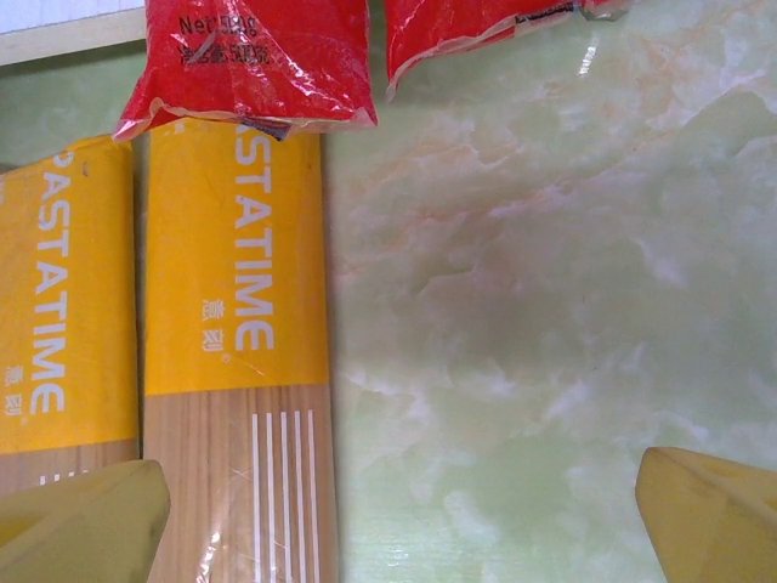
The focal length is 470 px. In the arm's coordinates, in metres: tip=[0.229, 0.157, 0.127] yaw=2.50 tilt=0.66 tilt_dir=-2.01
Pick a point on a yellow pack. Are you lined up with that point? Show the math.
Yellow pack: pixel (68, 388)
Going straight down, the gripper lands at: (441, 431)
Gap right in the picture ≈ -0.159 m
Gap up in the picture ≈ 0.021 m
Picture right, in the arm's axes = (cos(yaw), sin(yaw)) = (cos(2.50), sin(2.50)) = (-0.801, 0.598)
Picture up, in the arm's axes = (-sin(yaw), cos(yaw)) = (-0.598, -0.801)
Move = gap right · picture right + gap up · picture up = -0.159 · (-0.801, 0.598) + 0.021 · (-0.598, -0.801) = (0.115, -0.112) m
New position = tip + move = (0.229, 0.157) + (0.115, -0.112) = (0.344, 0.045) m
Distance to move = √(0.115² + (-0.112)²) = 0.161 m
Lined up (within 0.02 m)? 0.161 ≥ 0.02, so no
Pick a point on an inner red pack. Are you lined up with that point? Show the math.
Inner red pack: pixel (271, 66)
Going straight down, the gripper lands at: (441, 431)
Gap right in the picture ≈ -0.042 m
Gap up in the picture ≈ 0.117 m
Picture right, in the arm's axes = (cos(yaw), sin(yaw)) = (cos(2.50), sin(2.50)) = (-0.801, 0.598)
Picture up, in the arm's axes = (-sin(yaw), cos(yaw)) = (-0.598, -0.801)
Move = gap right · picture right + gap up · picture up = -0.042 · (-0.801, 0.598) + 0.117 · (-0.598, -0.801) = (-0.036, -0.119) m
New position = tip + move = (0.229, 0.157) + (-0.036, -0.119) = (0.193, 0.038) m
Distance to move = √((-0.036)² + (-0.119)²) = 0.124 m
Lined up (within 0.02 m)? 0.124 ≥ 0.02, so no
